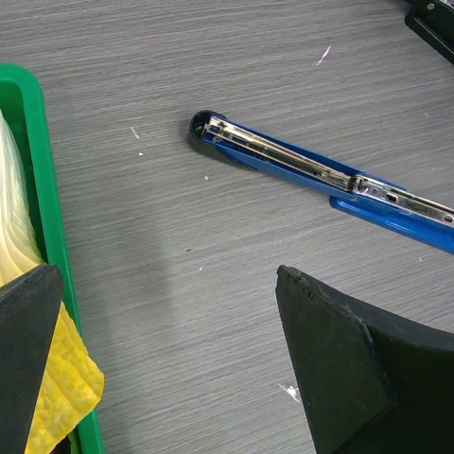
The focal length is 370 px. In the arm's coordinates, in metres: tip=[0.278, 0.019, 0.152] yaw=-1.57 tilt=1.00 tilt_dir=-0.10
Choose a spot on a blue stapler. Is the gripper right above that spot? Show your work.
Blue stapler: pixel (360, 194)
Going straight down, the gripper lands at: (141, 272)
Offset right in the picture ≈ 0.173 m
Offset up in the picture ≈ 0.063 m
Picture right, in the arm's axes = (cos(yaw), sin(yaw)) = (cos(-1.57), sin(-1.57)) = (0.001, -1.000)
Picture up, in the arm's axes = (-sin(yaw), cos(yaw)) = (1.000, 0.001)
Move = offset right × picture right + offset up × picture up = 0.173 × (0.001, -1.000) + 0.063 × (1.000, 0.001) = (0.063, -0.173) m
Target = tip + move = (0.278, 0.019) + (0.063, -0.173) = (0.341, -0.154) m
Length of the move = √(0.063² + (-0.173)²) = 0.184 m
Lined up (within 0.02 m)? 0.184 ≥ 0.02, so no
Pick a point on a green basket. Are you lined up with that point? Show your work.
Green basket: pixel (3, 84)
Going straight down, the gripper lands at: (141, 272)
Offset right in the picture ≈ -0.090 m
Offset up in the picture ≈ 0.112 m
Picture right, in the arm's axes = (cos(yaw), sin(yaw)) = (cos(-1.57), sin(-1.57)) = (0.001, -1.000)
Picture up, in the arm's axes = (-sin(yaw), cos(yaw)) = (1.000, 0.001)
Move = offset right × picture right + offset up × picture up = -0.090 × (0.001, -1.000) + 0.112 × (1.000, 0.001) = (0.112, 0.090) m
Target = tip + move = (0.278, 0.019) + (0.112, 0.090) = (0.390, 0.109) m
Length of the move = √(0.112² + 0.090²) = 0.144 m
Lined up (within 0.02 m)? 0.144 ≥ 0.02, so no
